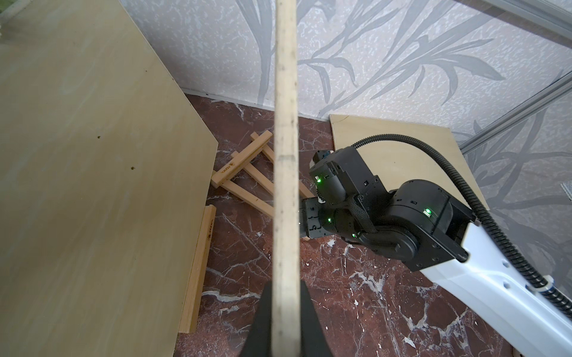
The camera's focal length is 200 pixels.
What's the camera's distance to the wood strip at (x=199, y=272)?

13.2in

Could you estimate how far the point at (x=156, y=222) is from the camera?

10.8in

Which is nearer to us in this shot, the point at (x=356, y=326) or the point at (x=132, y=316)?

the point at (x=132, y=316)

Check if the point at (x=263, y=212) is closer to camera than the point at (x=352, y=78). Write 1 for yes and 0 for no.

1

